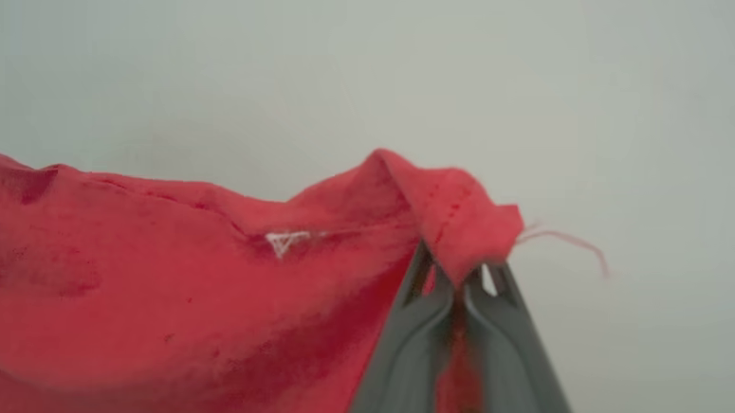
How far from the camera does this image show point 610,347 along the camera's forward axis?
32.9 centimetres

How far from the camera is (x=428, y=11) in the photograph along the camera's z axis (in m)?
0.397

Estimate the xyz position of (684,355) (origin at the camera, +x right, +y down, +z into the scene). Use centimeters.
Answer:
(23.1, 11.1, 30.3)

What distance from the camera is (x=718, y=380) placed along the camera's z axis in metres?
0.294

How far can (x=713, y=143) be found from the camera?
11.15 inches

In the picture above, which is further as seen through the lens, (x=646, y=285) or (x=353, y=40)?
(x=353, y=40)

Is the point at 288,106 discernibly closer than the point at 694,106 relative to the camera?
No

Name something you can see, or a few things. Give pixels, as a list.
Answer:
- garment (134, 280)

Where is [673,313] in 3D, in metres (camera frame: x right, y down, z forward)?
(0.221, 0.078, 0.302)

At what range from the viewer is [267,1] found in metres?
0.479

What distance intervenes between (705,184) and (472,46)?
8.20 inches

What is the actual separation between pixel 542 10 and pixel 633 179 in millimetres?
152

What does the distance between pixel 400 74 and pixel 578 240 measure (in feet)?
0.690

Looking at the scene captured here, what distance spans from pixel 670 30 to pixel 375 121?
0.254 metres

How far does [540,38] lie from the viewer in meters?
0.348

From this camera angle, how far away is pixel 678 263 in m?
0.297

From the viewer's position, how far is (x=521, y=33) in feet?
1.165

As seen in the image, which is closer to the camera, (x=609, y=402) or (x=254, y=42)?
(x=609, y=402)
